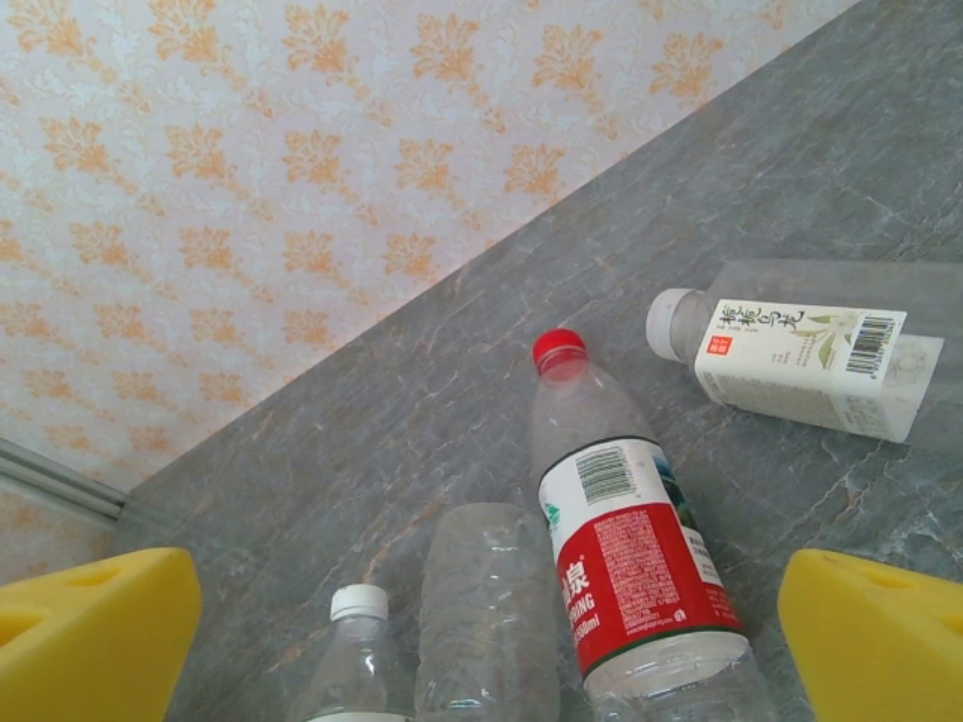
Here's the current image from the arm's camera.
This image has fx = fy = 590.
If this photo were turned upside down, would the white-labelled bottle seen at [834, 345] show up to the left or right of the white-capped bottle seen at [363, 683]?
Left
Which direction word would mislead someone about where the white-labelled bottle seen at [834, 345] is relative to the white-capped bottle seen at [363, 683], left or right?
Left
